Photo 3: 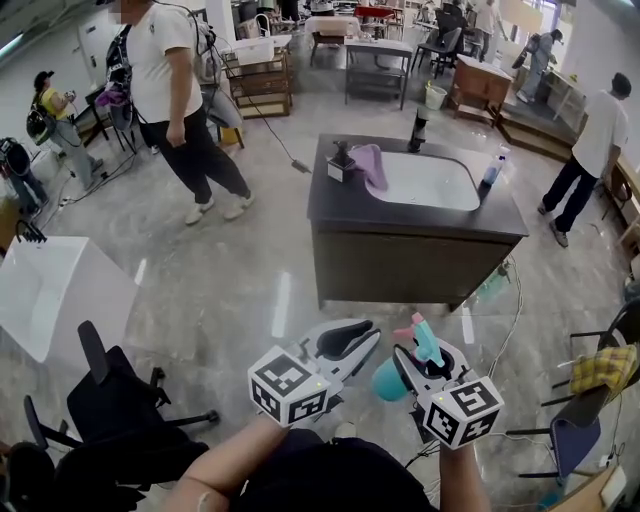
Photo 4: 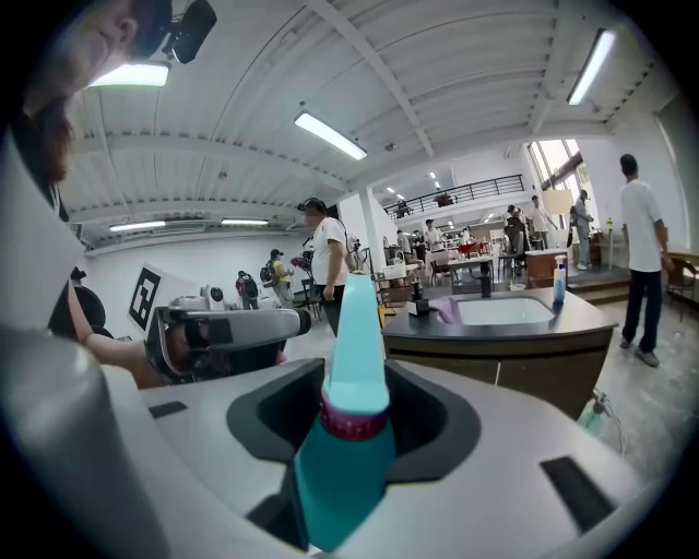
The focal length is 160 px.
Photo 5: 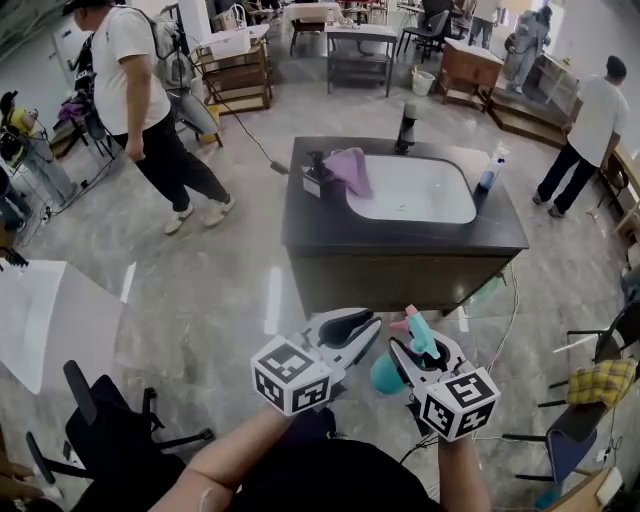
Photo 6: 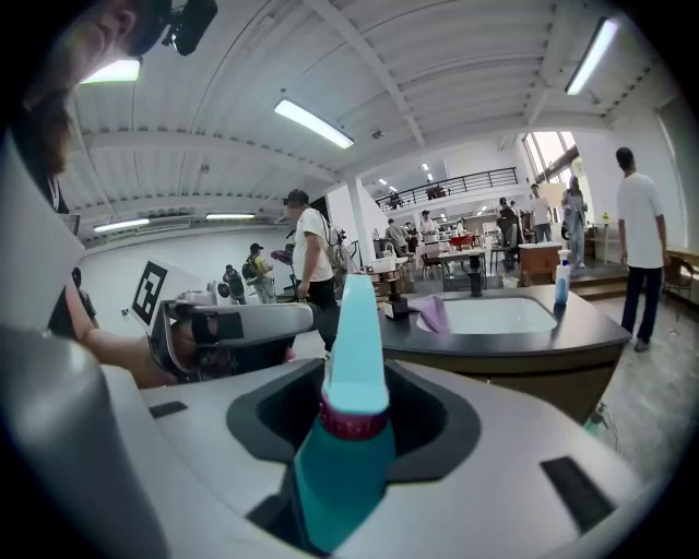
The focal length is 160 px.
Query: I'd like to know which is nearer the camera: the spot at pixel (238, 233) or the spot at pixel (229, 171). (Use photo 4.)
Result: spot at pixel (229, 171)
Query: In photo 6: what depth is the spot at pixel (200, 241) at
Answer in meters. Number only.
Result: 3.49
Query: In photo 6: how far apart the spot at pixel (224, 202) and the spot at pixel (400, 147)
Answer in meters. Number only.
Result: 3.68
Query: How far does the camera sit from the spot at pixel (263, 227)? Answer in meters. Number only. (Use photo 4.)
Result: 4.71
